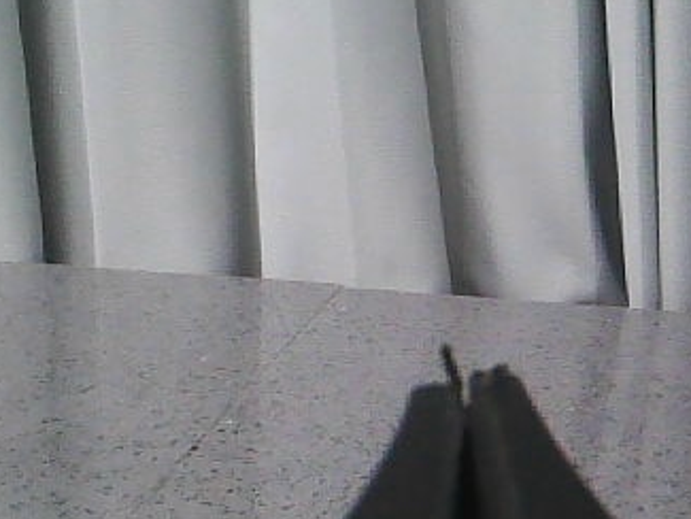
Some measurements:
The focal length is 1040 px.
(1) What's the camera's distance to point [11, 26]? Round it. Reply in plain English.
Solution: Around 74cm.
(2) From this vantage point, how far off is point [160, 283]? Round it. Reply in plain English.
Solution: I'd estimate 71cm.
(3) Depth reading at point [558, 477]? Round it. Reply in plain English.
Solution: That's 9cm.
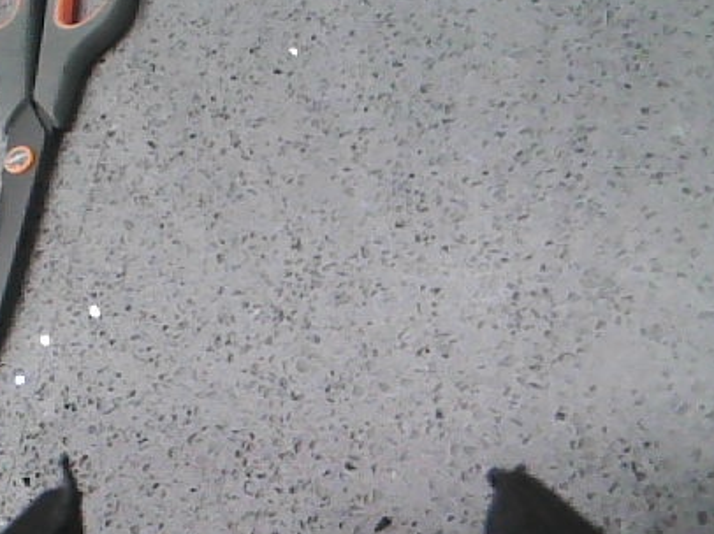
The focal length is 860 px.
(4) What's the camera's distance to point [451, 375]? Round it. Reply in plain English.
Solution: Around 23cm.
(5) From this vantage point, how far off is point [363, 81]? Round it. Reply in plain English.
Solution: I'd estimate 29cm.
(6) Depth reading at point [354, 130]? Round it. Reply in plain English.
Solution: That's 28cm.
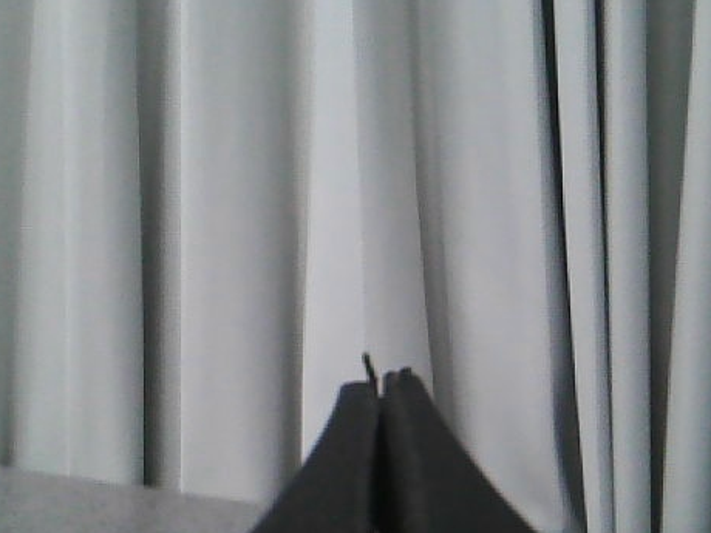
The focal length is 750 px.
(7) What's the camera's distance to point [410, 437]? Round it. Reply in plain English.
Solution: Around 9cm.
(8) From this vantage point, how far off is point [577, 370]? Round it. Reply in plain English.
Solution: I'd estimate 63cm.
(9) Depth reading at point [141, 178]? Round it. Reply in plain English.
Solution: That's 74cm.
